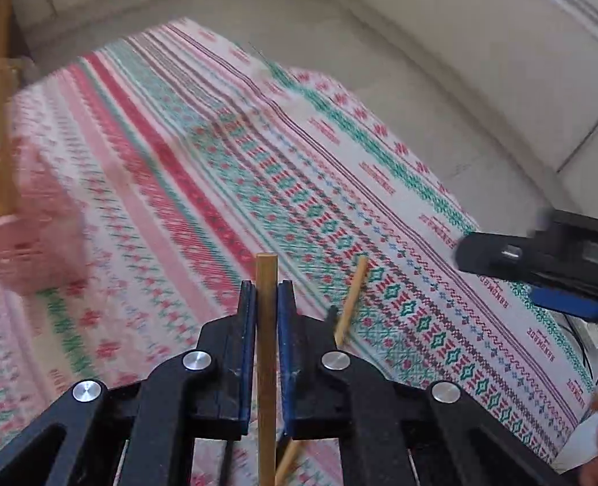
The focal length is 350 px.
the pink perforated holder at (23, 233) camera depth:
16.7 cm
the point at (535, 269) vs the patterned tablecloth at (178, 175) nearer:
the point at (535, 269)
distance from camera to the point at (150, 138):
29.8 cm
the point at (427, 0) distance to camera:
63.6 cm
